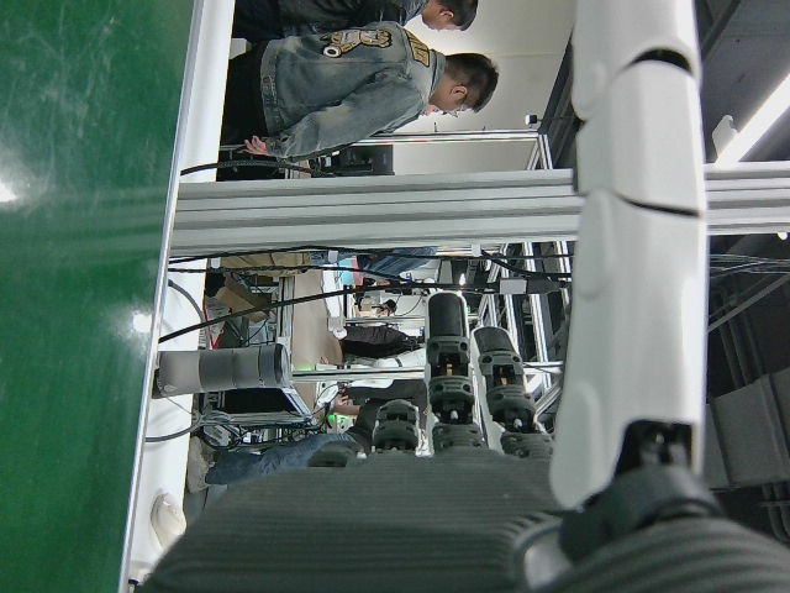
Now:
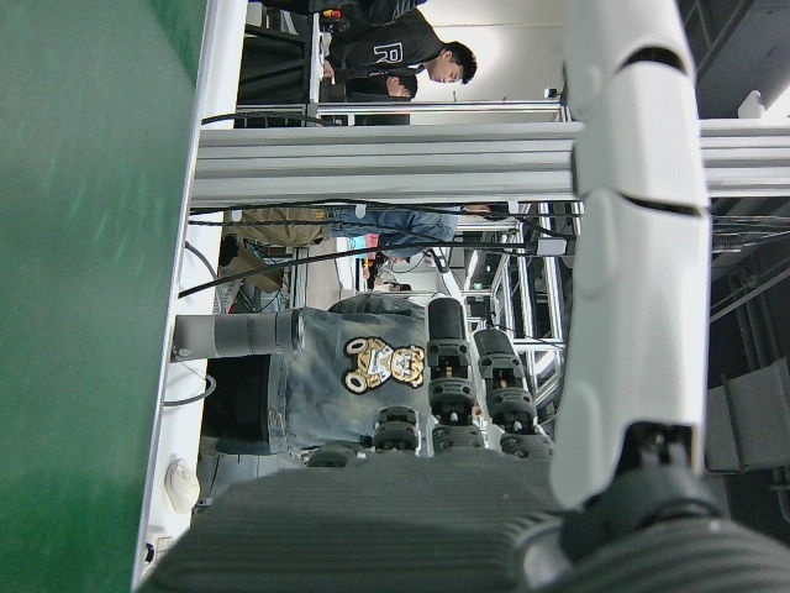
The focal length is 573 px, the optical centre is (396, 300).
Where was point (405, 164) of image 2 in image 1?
[380, 212]
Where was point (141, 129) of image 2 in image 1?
[126, 202]
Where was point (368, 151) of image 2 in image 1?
[345, 200]
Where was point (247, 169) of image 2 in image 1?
[229, 219]
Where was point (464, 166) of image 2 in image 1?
[436, 213]
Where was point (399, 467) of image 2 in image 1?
on the gripper
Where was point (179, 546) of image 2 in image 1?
on the gripper
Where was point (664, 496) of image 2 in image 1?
on the gripper
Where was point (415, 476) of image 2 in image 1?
on the gripper
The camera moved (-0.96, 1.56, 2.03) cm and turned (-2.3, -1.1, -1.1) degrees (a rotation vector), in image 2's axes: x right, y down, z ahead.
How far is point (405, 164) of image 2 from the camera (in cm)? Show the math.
Match in image 1: (380, 212)
Lens distortion: small
Without the rotation = (380, 212) rotated by (2.3, 1.1, 1.1) degrees = (393, 188)
Parallax in y = 188 - 164 = 24 px
Pixels from centre = 188 - 300 = -112 px
Depth = (focal length * move down - pixels from centre * move ahead) / parallax = (573 * 1.56 - (-112) * 2.03) / 24 = (893.88 - (-227.36)) / 24 = 1121.24 / 24 = 46.7 cm
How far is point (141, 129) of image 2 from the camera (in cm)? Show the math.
Match in image 1: (126, 202)
Lens distortion: small
Without the rotation = (126, 202) rotated by (2.3, 1.1, 1.1) degrees = (139, 174)
Parallax in y = 174 - 129 = 45 px
Pixels from centre = 174 - 300 = -126 px
Depth = (focal length * move down - pixels from centre * move ahead) / parallax = (573 * 1.56 - (-126) * 2.03) / 45 = (893.88 - (-255.78)) / 45 = 1149.66 / 45 = 25.5 cm
